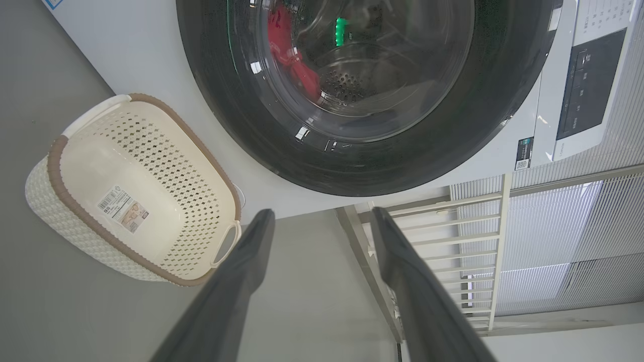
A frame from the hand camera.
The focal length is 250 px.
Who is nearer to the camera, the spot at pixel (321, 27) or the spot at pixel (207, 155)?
The spot at pixel (321, 27)
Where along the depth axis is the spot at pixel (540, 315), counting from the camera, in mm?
About 2527 millimeters
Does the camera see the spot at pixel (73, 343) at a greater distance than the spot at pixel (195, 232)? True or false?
False
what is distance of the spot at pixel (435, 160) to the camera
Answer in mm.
About 402 millimeters
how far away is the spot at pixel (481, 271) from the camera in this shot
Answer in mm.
About 1982 millimeters
